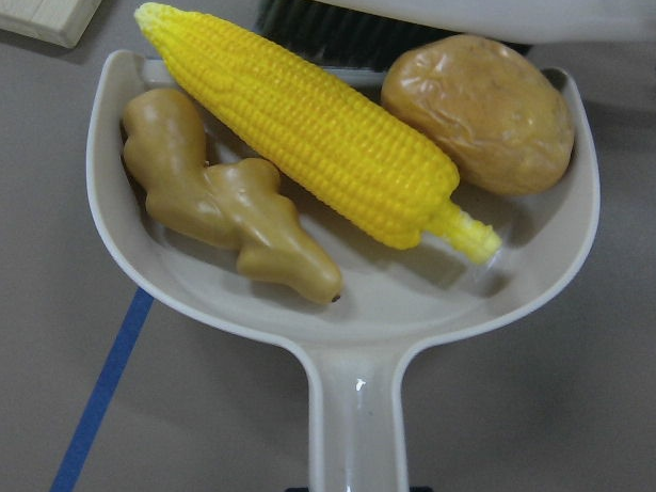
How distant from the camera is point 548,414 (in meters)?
0.233

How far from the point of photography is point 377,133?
0.202 meters

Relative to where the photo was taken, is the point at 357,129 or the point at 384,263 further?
the point at 384,263

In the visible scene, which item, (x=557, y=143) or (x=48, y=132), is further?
(x=48, y=132)

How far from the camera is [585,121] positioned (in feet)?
0.717

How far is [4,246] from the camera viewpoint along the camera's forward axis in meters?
0.255

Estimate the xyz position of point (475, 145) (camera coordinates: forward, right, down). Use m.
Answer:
(0.198, 0.059, -0.040)

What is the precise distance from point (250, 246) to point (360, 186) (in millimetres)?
52

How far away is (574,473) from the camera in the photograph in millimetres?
226

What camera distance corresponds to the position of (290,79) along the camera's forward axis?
0.682ft

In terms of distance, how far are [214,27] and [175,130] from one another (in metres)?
0.049

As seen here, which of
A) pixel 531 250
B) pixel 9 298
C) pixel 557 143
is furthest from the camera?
pixel 9 298

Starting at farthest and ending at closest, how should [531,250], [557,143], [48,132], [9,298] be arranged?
1. [48,132]
2. [9,298]
3. [531,250]
4. [557,143]

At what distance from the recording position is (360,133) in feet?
0.663

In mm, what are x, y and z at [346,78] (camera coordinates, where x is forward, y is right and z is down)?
(237, 9, -80)

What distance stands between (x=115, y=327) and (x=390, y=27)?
19.2 cm

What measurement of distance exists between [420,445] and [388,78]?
164 millimetres

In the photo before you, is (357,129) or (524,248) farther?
(524,248)

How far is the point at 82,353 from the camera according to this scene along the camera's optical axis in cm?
24.0

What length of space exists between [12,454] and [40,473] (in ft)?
0.054

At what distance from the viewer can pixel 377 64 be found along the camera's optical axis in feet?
0.771

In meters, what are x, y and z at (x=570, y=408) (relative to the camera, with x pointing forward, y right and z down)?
(0.234, 0.114, 0.076)

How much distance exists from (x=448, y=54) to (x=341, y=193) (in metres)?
0.069
